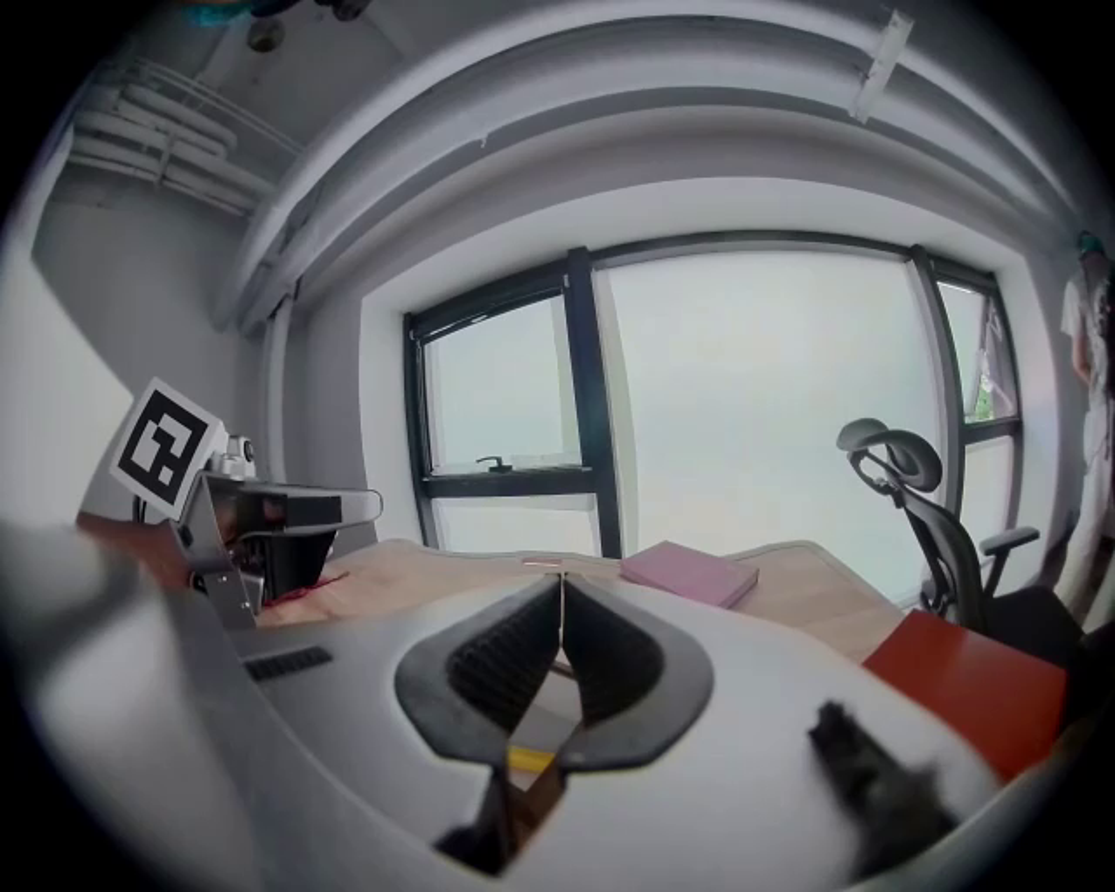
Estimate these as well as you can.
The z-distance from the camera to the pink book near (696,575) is 433 mm.
